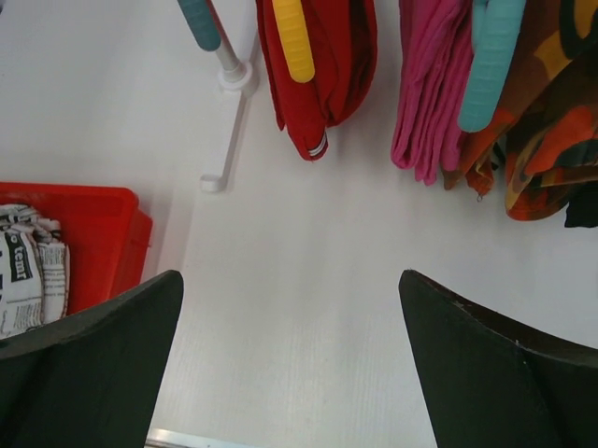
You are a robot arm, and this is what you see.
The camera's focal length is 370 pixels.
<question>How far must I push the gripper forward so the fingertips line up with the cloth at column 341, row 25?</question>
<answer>19.6 cm.</answer>
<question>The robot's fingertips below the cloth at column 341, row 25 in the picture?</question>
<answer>Yes.</answer>
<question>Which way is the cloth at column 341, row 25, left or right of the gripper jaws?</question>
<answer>Right.</answer>
